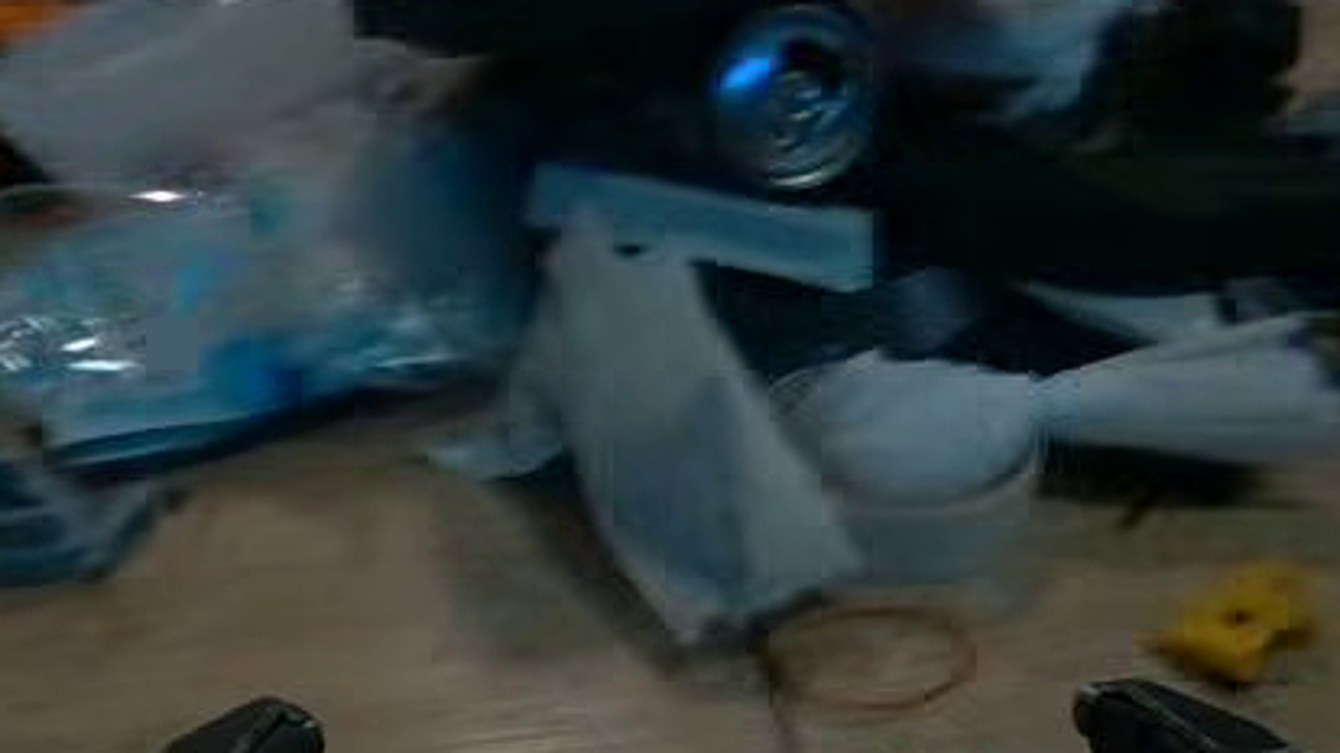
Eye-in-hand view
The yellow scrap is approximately 23 mm in width.
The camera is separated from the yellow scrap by 326 mm.
